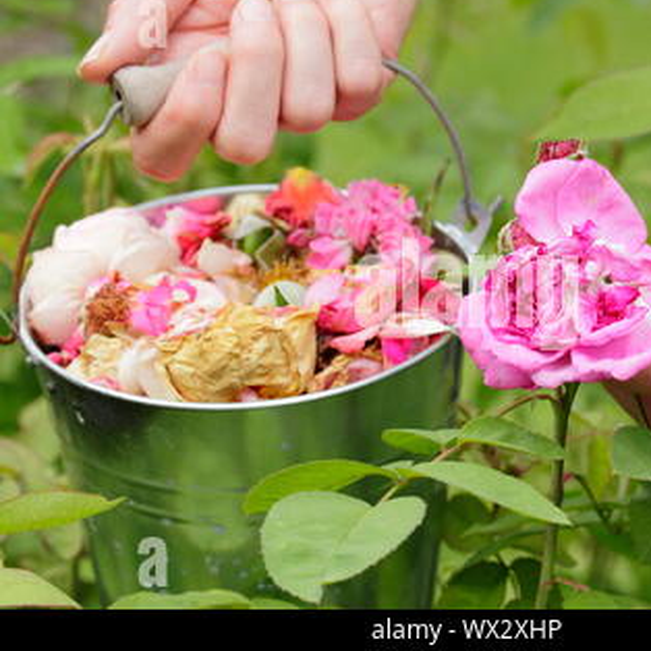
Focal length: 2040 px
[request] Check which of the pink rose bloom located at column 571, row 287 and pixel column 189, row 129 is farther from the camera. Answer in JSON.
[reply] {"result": "pixel column 189, row 129"}
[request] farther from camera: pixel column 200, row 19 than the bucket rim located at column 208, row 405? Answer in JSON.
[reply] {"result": true}
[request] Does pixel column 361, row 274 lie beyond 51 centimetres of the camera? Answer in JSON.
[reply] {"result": true}
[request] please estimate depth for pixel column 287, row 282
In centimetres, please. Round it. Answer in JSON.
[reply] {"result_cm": 83}
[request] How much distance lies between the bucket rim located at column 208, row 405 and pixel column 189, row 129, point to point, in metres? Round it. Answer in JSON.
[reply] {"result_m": 0.12}
